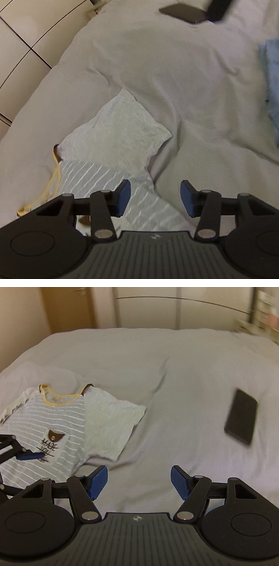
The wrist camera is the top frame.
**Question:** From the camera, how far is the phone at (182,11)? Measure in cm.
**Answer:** 34.1cm

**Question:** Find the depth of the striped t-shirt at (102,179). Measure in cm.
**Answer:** 31.5cm

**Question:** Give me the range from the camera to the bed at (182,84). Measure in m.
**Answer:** 0.307m

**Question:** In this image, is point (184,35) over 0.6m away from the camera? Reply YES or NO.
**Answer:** NO

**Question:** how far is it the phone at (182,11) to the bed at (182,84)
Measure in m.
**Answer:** 0.218m

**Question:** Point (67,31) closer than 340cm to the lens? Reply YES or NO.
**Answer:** YES

